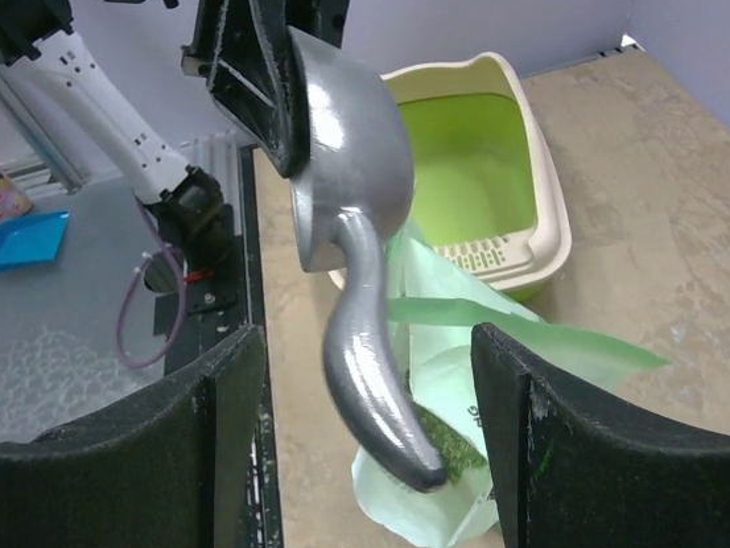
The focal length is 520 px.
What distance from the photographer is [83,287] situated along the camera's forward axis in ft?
2.522

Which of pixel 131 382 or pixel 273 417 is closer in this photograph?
pixel 273 417

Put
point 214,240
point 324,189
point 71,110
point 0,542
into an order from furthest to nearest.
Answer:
1. point 214,240
2. point 71,110
3. point 324,189
4. point 0,542

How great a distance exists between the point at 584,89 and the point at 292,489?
2.494ft

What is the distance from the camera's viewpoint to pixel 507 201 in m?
0.725

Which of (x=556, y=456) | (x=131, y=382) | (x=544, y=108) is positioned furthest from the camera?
(x=544, y=108)

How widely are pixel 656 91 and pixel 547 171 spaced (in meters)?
0.390

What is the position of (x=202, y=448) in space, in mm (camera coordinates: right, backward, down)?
(-29, -94, 32)

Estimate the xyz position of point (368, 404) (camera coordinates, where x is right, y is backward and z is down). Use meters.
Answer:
(0.001, -0.117, 0.029)

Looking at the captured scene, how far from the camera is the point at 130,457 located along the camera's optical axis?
0.219 ft

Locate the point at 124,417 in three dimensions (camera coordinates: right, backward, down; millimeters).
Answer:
(-38, -82, 23)

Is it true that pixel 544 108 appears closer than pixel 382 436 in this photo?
No

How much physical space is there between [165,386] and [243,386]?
0.027 metres

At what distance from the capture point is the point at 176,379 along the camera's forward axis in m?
0.101

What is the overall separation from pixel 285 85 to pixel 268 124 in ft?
0.081

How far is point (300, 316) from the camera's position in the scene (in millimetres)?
674

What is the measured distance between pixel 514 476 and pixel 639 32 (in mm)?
1034

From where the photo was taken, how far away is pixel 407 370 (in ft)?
1.105

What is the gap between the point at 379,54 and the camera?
0.880m

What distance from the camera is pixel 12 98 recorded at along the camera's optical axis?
805mm

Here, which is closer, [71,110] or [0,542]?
[0,542]

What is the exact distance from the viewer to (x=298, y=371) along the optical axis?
0.623 meters

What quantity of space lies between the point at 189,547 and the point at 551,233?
52.8 cm
